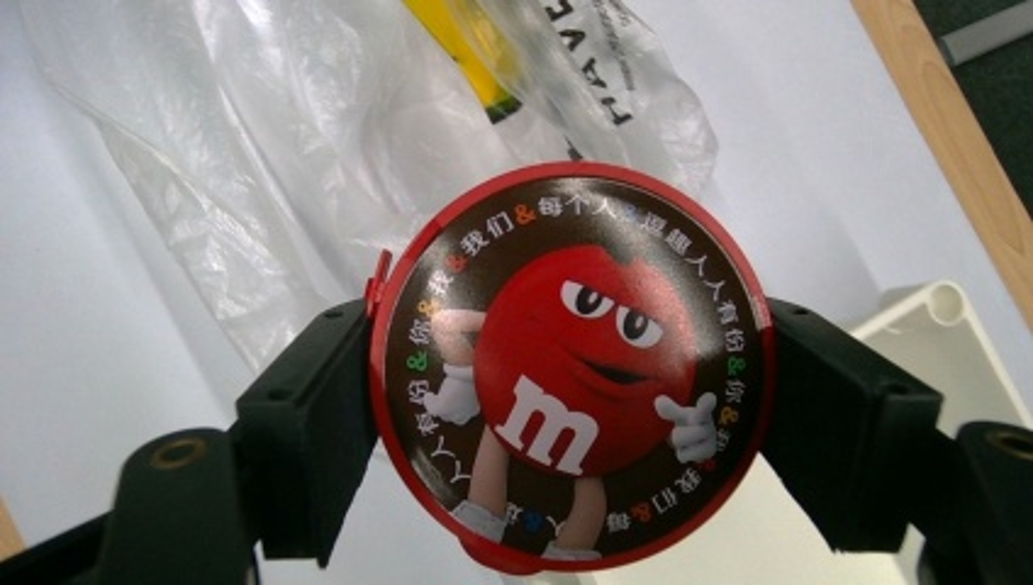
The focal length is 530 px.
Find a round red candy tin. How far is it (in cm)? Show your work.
Location: (571, 352)
Endpoints: (371, 368), (771, 368)
Apparent span = 771 - 371 = 400 px
True span ≈ 6.2 cm
Distance = focal length * true span / apparent span = 530 * 6.2 / 400 = 8.2 cm
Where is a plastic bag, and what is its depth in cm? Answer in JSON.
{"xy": [298, 132], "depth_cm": 26.0}
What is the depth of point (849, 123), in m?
0.31
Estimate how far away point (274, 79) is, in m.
0.26
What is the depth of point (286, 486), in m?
0.07
